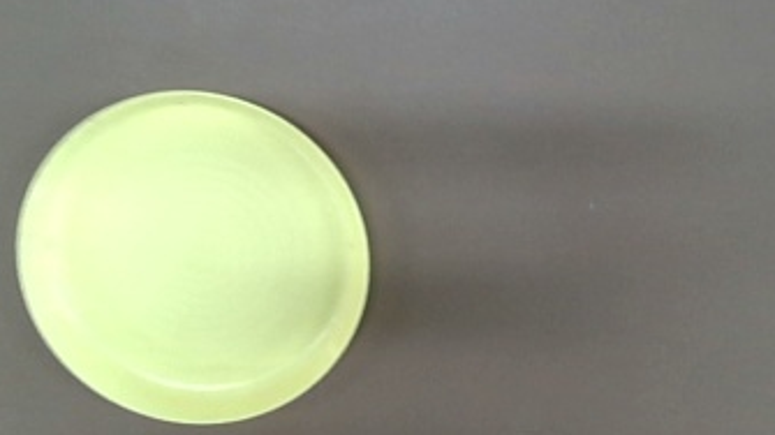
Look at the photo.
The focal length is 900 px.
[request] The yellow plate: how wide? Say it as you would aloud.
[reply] Nineteen centimetres
